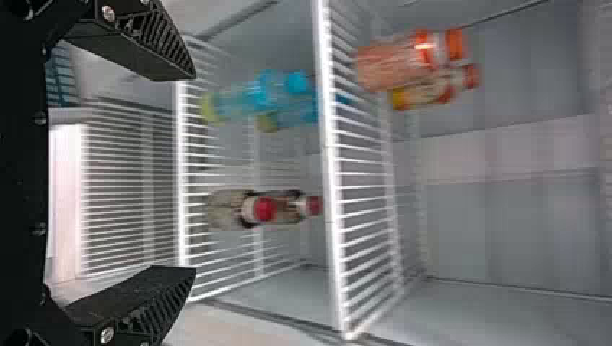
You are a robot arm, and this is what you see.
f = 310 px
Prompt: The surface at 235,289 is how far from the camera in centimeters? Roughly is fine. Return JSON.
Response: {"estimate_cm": 61}

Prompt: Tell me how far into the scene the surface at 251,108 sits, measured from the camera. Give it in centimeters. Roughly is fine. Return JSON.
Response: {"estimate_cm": 48}

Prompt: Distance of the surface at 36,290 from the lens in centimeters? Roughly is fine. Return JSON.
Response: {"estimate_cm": 9}

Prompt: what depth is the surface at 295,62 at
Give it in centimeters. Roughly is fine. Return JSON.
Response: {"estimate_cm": 68}

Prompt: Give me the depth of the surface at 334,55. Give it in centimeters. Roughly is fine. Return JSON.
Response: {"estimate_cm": 42}

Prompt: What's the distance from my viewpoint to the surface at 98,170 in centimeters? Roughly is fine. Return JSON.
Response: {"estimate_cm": 81}

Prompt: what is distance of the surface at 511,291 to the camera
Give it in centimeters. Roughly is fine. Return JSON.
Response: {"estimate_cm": 49}

